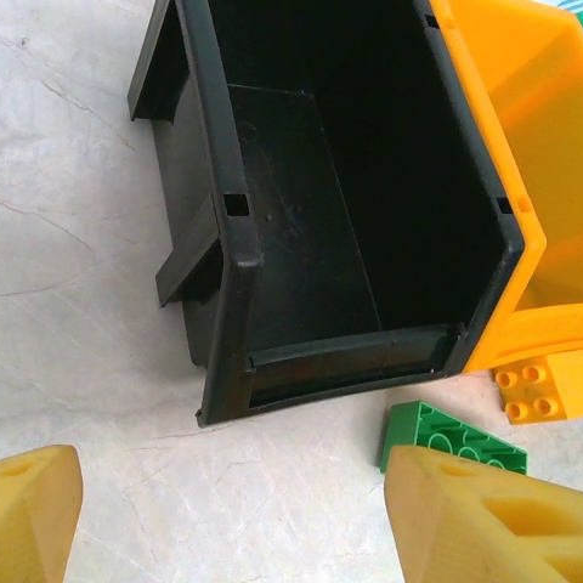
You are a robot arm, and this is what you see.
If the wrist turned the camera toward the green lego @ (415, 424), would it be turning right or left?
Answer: right
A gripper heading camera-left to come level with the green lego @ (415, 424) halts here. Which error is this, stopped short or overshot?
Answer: overshot
